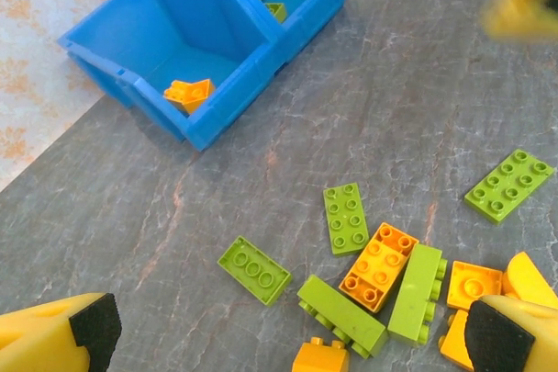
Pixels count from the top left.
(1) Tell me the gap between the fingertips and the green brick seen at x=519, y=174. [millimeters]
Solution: 266 mm
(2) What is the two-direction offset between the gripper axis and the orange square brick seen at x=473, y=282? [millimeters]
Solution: right 127 mm and down 104 mm
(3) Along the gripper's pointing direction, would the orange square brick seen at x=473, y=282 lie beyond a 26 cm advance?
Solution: no
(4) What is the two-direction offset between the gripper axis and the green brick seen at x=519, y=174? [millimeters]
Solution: right 180 mm and down 49 mm
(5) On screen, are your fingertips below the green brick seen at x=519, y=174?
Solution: yes
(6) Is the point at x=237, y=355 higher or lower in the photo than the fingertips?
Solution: lower
